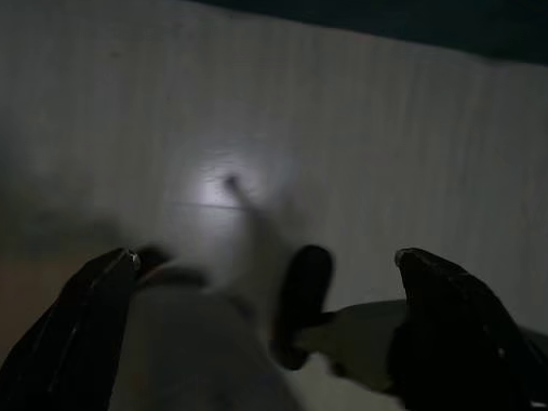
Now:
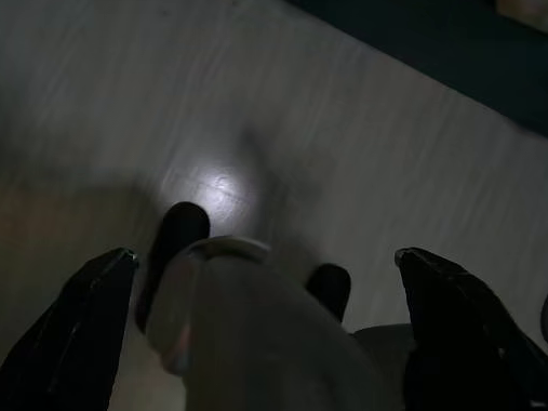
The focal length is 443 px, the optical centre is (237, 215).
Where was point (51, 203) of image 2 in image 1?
[62, 259]
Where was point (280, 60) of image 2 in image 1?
[237, 64]
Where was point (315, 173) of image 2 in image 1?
[300, 162]
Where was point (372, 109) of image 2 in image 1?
[339, 85]
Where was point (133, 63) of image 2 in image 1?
[100, 108]
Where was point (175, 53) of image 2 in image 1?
[137, 88]
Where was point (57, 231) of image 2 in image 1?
hidden
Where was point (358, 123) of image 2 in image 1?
[329, 103]
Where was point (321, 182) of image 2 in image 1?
[309, 168]
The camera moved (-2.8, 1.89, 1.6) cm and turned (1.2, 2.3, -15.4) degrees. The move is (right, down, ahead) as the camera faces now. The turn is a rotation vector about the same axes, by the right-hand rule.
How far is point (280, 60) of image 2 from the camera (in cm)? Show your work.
Same point in image 1: (237, 64)
Lens distortion: small
With the camera's turn undone = (237, 64) rotated by (-1.2, -2.3, 15.4) degrees = (258, 77)
Parallax in x = 258 - 280 = -22 px
Pixels from centre = 258 - 237 = 21 px
Depth = (focal length * move right - pixels from centre * move ahead) / parallax = (443 * (-2.8) - 21 * 1.6) / (-22) = (-1240.4 - 33.6) / (-22) = -1274 / (-22) = 57.9 cm
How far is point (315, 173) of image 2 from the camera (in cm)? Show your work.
Same point in image 1: (300, 162)
Lens distortion: small
With the camera's turn undone = (300, 162) rotated by (-1.2, -2.3, 15.4) degrees = (293, 188)
Parallax in x = 293 - 315 = -22 px
Pixels from centre = 293 - 237 = 56 px
Depth = (focal length * move right - pixels from centre * move ahead) / parallax = (443 * (-2.8) - 56 * 1.6) / (-22) = (-1240.4 - 89.6) / (-22) = -1330 / (-22) = 60.5 cm
